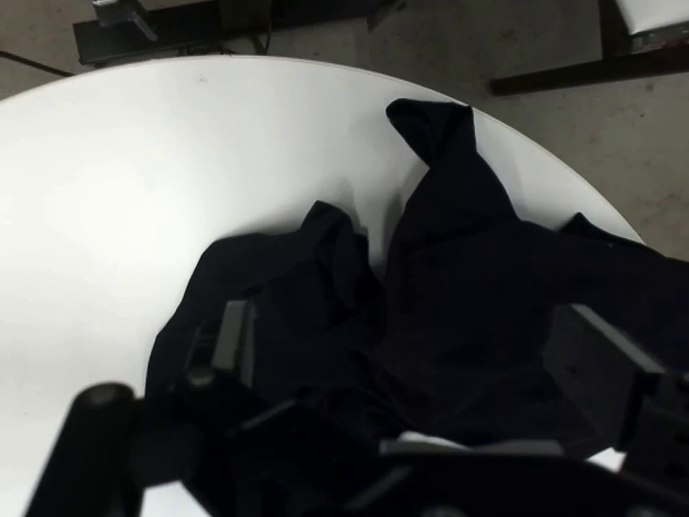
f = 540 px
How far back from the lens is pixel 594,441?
38.7 centimetres
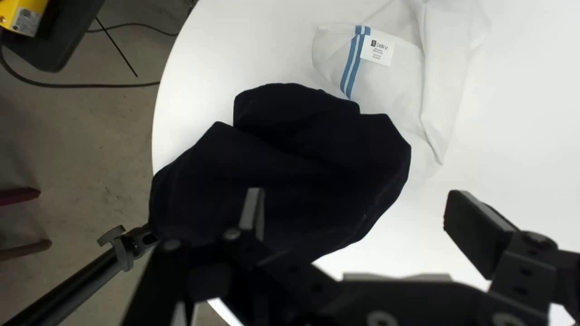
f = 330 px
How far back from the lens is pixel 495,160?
59.5 centimetres
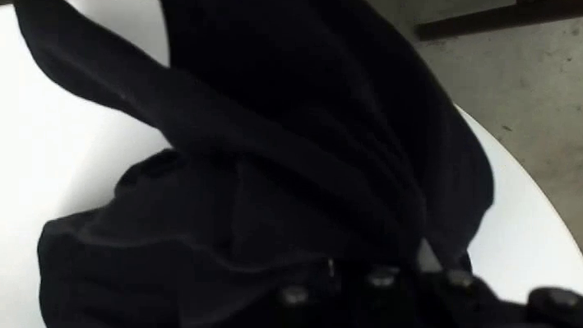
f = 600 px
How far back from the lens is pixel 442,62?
116.9 centimetres
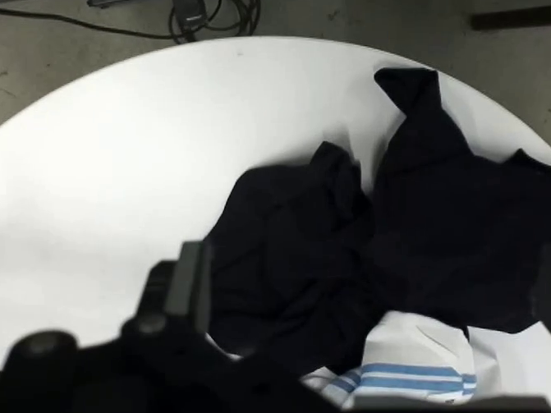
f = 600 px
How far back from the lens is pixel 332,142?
62.8 centimetres
